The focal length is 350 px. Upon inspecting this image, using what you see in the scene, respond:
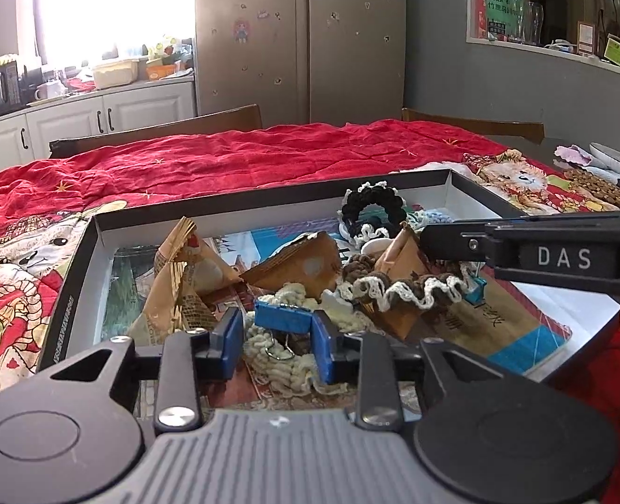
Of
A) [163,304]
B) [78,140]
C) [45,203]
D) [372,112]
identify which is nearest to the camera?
[163,304]

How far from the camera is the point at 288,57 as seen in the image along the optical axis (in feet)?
3.987

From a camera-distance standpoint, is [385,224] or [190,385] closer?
[190,385]

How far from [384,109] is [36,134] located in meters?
1.711

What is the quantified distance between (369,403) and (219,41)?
1360mm

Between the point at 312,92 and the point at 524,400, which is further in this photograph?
the point at 312,92

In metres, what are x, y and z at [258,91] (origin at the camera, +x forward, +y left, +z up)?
(1.252, 0.193, 0.626)

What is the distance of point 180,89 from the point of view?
4.745 ft

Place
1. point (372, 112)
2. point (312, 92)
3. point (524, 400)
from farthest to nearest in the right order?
point (372, 112) > point (312, 92) > point (524, 400)

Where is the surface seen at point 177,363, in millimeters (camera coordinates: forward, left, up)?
(81, 33, -29)

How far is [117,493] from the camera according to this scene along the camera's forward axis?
0.037 meters

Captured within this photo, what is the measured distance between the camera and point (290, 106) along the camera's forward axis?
4.334 feet

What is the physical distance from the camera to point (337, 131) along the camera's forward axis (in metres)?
0.538

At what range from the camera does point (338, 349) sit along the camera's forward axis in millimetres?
100

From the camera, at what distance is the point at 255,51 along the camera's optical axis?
3.824 ft

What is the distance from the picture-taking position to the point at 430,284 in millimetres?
162

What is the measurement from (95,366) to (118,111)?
171.3cm

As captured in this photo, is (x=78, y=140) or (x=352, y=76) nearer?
(x=78, y=140)

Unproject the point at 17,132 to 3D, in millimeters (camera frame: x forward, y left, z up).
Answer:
(1215, 1467, 588)

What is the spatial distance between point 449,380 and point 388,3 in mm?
1608

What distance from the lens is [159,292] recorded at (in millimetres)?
145

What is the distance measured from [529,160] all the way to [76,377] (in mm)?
594

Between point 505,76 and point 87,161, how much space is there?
1.250 meters
